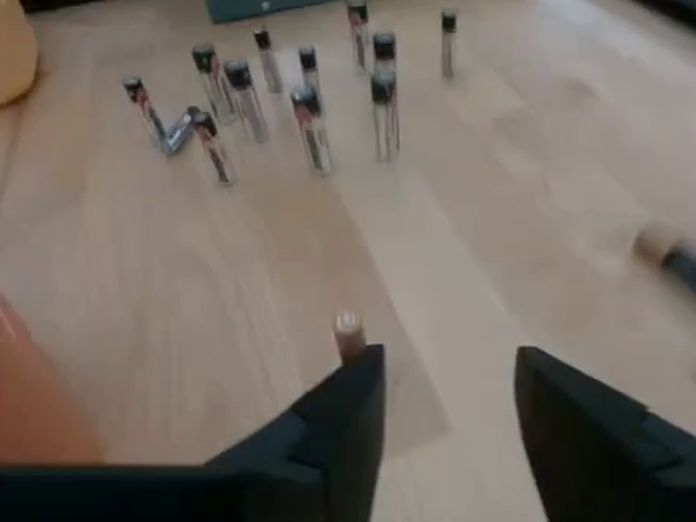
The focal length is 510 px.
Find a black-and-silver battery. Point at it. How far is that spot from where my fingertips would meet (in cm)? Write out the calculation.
Where the fingertips would meet: at (456, 363), depth ~ 10.9 cm
Black-and-silver battery: at (236, 69), depth ~ 28.8 cm
Forward = object depth - fingertip depth = 28.8 - 10.9 = 17.9 cm
Right of the fingertips ~ -10.8 cm
Down from the fingertips ~ -13.7 cm
Straight-line distance = sqrt(forward**2 + right**2 + down**2) = sqrt(17.9**2 + (-10.8)**2 + (-13.7)**2) = 25.0 cm
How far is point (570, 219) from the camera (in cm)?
25.7
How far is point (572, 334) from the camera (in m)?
0.212
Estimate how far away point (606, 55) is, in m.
0.368
